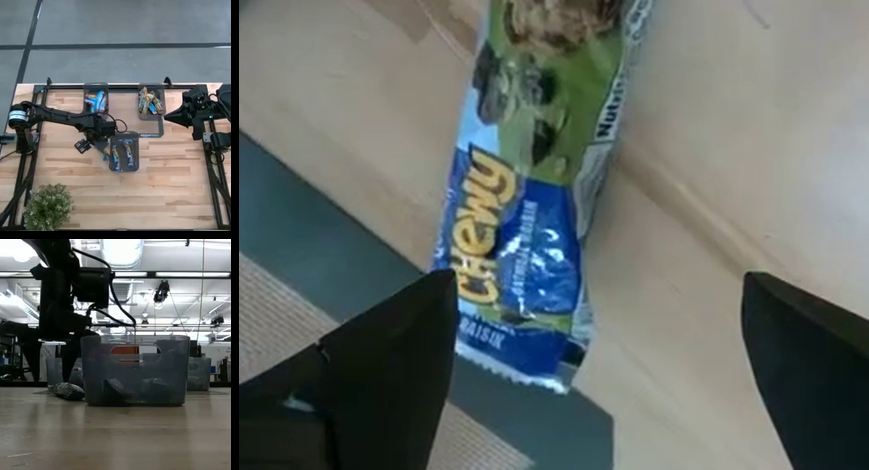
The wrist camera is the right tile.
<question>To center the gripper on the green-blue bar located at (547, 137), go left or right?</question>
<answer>left</answer>
